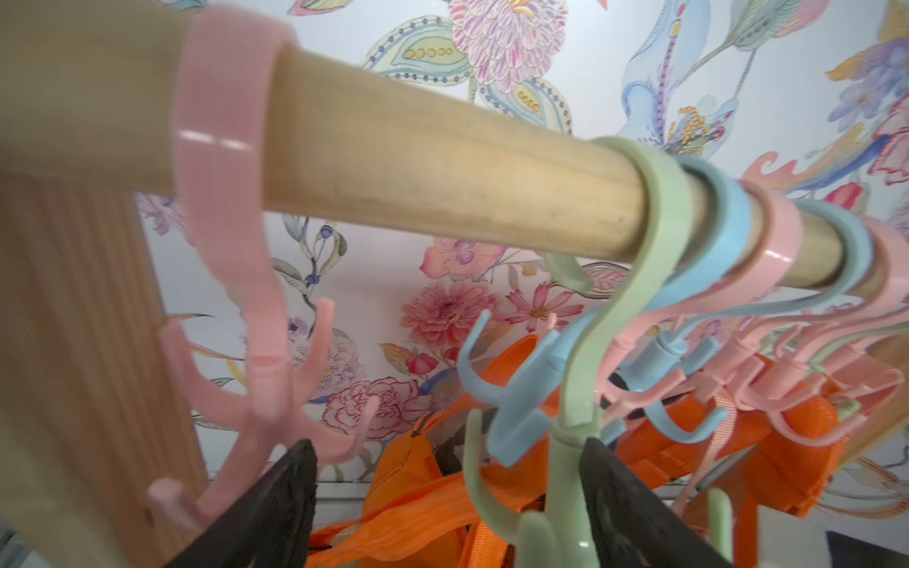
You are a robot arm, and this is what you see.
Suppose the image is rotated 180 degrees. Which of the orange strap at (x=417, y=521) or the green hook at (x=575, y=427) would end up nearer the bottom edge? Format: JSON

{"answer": "the green hook"}

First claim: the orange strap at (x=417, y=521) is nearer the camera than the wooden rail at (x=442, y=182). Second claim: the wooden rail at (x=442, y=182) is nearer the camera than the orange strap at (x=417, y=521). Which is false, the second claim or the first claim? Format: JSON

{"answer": "the first claim"}

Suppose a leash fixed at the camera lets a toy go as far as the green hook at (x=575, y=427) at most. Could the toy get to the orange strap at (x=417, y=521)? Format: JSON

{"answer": "no"}

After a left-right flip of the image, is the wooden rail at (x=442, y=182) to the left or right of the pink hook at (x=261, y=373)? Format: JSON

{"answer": "left"}

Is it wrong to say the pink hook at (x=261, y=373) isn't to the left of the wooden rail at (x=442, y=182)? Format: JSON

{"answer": "yes"}

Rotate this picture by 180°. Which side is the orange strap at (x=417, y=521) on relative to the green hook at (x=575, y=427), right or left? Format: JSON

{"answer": "right"}

